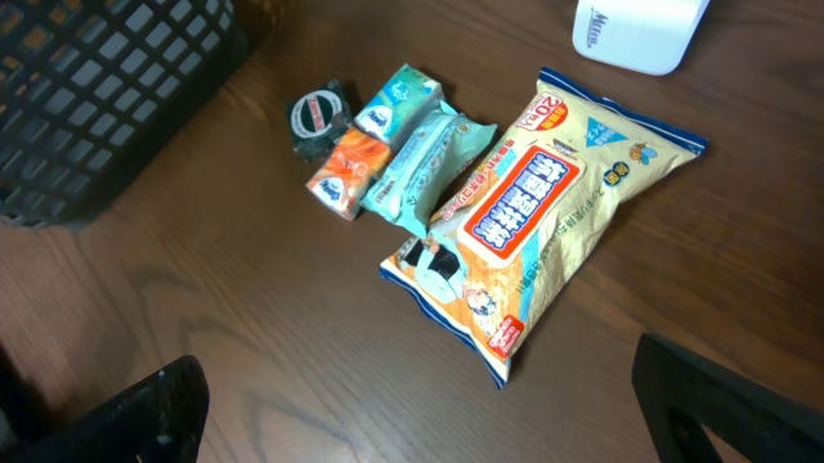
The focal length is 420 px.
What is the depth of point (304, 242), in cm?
39.8
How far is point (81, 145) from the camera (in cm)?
42.7
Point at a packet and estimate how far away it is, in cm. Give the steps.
Position in the image: (447, 140)
Opposite edges: (391, 222), (463, 115)
Span in the image = sqrt((463 - 391)^2 + (222 - 115)^2) = 129 px
Actual span: about 10.5 cm
Distance = focal length * actual span / span in the image = 420 * 10.5 / 129 = 34.2 cm
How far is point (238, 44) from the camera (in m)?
0.49
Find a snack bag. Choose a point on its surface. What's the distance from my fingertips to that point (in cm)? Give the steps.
Where the fingertips would meet: pixel (407, 382), depth: about 9.5 cm
Snack bag: pixel (582, 152), depth: about 29.3 cm
Forward = object depth - fingertip depth = 29.3 - 9.5 = 19.8 cm
Right of the fingertips: about 12.3 cm
Down from the fingertips: about -8.9 cm
Straight-line distance = sqrt(forward^2 + right^2 + down^2) = sqrt(19.8^2 + 12.3^2 + (-8.9)^2) = 25.0 cm
